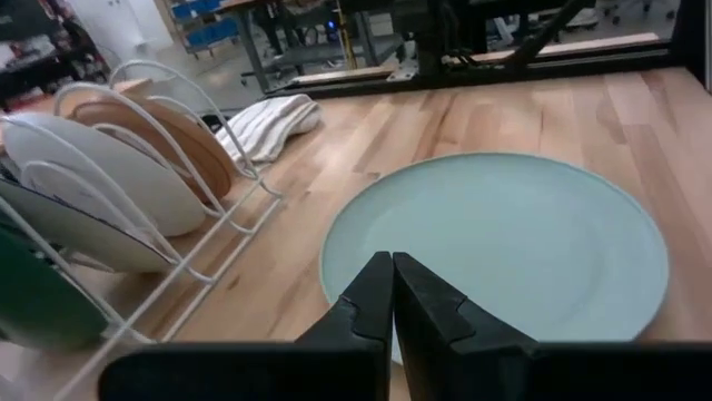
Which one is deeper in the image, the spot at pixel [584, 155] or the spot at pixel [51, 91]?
spot at pixel [51, 91]
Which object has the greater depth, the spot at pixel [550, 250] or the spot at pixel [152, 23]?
spot at pixel [152, 23]
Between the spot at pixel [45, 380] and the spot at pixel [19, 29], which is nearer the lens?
spot at pixel [45, 380]
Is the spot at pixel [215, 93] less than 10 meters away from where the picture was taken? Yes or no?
Yes
